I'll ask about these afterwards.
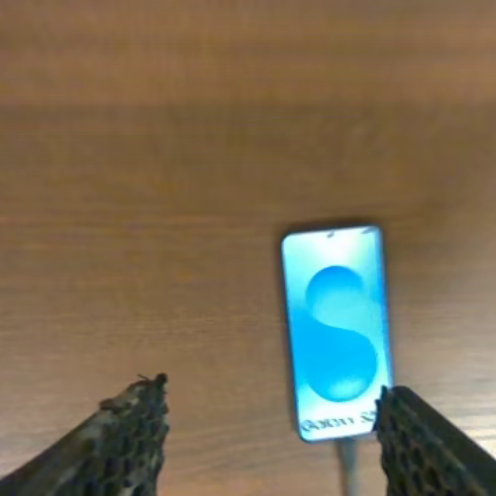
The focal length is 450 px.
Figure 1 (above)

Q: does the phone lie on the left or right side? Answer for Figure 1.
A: Right.
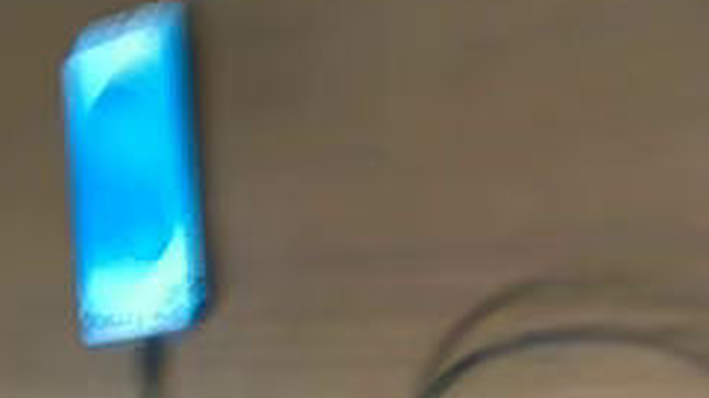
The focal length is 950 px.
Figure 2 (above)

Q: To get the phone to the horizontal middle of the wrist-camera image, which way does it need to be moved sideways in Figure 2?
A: Right.
